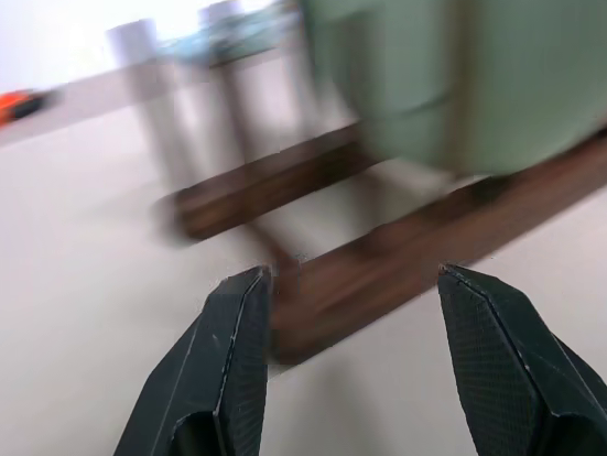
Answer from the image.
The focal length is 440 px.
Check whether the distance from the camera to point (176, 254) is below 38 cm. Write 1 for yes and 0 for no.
1

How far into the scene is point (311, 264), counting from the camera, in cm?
15.4 cm

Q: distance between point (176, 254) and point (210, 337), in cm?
14.0 cm

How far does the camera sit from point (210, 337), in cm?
7.2 cm

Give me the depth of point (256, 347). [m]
0.084 m

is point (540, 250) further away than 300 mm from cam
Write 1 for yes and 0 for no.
0

